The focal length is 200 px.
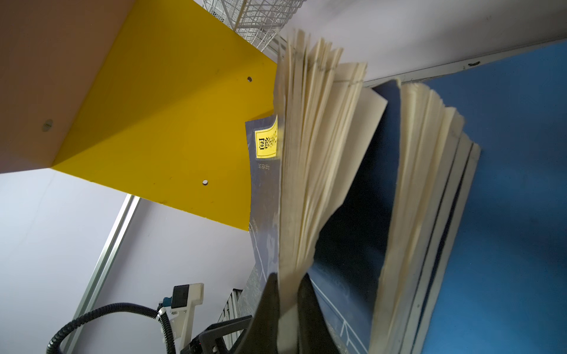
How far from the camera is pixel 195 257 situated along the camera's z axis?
623 mm

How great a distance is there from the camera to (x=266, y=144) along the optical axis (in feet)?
0.615

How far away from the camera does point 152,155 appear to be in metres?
0.209

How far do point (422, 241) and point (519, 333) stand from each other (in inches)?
2.05

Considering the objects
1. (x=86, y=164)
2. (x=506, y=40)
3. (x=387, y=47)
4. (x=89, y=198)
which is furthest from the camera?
(x=89, y=198)

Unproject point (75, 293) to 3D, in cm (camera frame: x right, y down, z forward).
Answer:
(-56.0, 30.7, 52.6)

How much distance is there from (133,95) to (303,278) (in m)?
0.229

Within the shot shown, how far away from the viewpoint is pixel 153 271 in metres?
0.585

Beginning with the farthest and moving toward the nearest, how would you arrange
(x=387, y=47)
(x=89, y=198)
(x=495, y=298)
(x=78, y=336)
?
(x=78, y=336), (x=89, y=198), (x=387, y=47), (x=495, y=298)

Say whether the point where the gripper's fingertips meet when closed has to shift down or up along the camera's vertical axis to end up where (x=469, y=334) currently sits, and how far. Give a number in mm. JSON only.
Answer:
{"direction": "down", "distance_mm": 30}

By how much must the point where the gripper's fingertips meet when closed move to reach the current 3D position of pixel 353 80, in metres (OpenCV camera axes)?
(0.026, -0.082, -0.020)

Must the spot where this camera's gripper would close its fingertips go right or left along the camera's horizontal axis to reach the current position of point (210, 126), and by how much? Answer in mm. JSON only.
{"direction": "left", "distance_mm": 87}

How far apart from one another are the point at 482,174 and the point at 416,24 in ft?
1.018

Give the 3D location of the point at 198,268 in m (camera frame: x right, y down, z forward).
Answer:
(-0.281, 0.293, 0.635)

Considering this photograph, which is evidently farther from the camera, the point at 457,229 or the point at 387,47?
the point at 387,47

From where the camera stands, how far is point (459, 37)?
0.305 meters

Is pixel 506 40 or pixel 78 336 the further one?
pixel 78 336

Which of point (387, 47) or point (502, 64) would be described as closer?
point (502, 64)

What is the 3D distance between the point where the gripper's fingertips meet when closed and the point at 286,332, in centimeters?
3.3

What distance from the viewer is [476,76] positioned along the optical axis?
0.147 meters

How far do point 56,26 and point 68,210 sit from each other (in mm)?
564

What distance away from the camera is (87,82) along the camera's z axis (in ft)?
0.575

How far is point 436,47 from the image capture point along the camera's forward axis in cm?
33.7

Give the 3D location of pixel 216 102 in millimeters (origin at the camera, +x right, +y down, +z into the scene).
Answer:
(-82, -74, 231)

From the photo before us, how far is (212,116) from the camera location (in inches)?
9.07

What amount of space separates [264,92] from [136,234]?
1.796 feet
